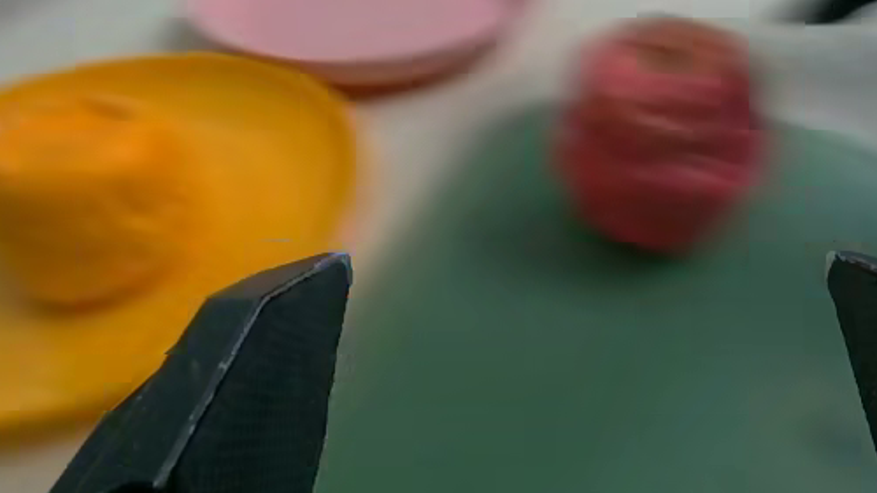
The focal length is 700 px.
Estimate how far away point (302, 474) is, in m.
0.08
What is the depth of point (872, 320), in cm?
8.9
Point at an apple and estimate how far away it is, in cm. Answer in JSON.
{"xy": [660, 127], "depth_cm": 20.5}
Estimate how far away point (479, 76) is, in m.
0.35
